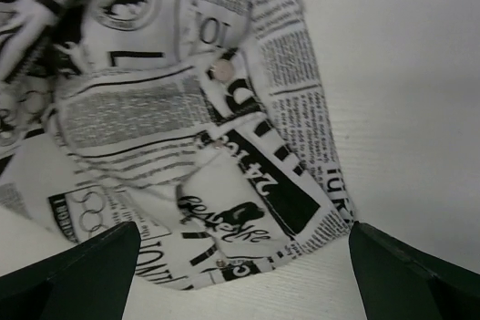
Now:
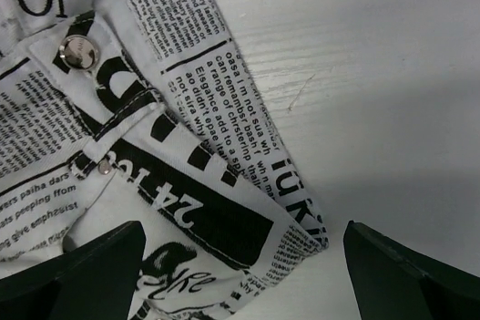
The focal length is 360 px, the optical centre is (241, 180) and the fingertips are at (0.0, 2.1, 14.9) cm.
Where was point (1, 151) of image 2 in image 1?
[160, 117]
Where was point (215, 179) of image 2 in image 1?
[289, 169]
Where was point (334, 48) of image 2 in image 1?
[386, 105]
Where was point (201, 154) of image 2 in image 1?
[283, 151]
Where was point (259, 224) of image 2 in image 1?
[310, 205]
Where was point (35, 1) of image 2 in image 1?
[208, 35]
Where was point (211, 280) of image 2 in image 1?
[267, 238]
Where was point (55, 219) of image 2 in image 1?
[179, 168]
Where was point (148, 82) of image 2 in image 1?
[258, 98]
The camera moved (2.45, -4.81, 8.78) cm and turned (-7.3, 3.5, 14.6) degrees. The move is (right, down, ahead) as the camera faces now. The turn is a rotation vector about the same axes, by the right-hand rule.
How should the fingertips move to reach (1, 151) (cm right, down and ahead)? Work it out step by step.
In image 1: (160, 117)
Lens distortion: small
With the camera's turn undone = (160, 117) rotated by (7.3, -3.5, -14.6) degrees = (114, 94)
Parallax in x = 114 - 1 = 113 px
Pixels from centre = 114 - 241 = -127 px
Depth = (focal length * move right - pixels from centre * move ahead) / parallax = (360 * 2.45 - (-127) * 8.78) / 113 = (882 - (-1115.06)) / 113 = 1997.06 / 113 = 17.7 cm
Right of the camera: about -12.0 cm
Down from the camera: about -1.4 cm
From the fingertips = (right, down, depth) - fingertips = (-12.0, -1.4, 17.7) - (0.0, 2.1, 14.9) = (-12.0, -3.5, 2.8) cm
Would closing now pinch that exact spot? no
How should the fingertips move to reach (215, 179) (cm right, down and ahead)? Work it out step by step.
In image 1: (289, 169)
Lens distortion: small
With the camera's turn undone = (289, 169) rotated by (7.3, -3.5, -14.6) degrees = (257, 114)
Parallax in y = 114 - 179 = -65 px
Pixels from centre = 114 - 180 = -66 px
Depth = (focal length * move down - pixels from centre * move ahead) / parallax = (360 * (-4.81) - (-66) * 8.78) / (-65) = (-1731.6 - (-579.48)) / (-65) = -1152.12 / (-65) = 17.7 cm
Right of the camera = (x - centre x) * depth / focal length = (215 - 241) * 17.7 / 360 = -1.3 cm
Down from the camera = (y - centre y) * depth / focal length = (179 - 180) * 17.7 / 360 = 0.0 cm
From the fingertips = (right, down, depth) - fingertips = (-1.3, 0.0, 17.7) - (0.0, 2.1, 14.9) = (-1.3, -2.1, 2.8) cm
Would closing now pinch that exact spot? no
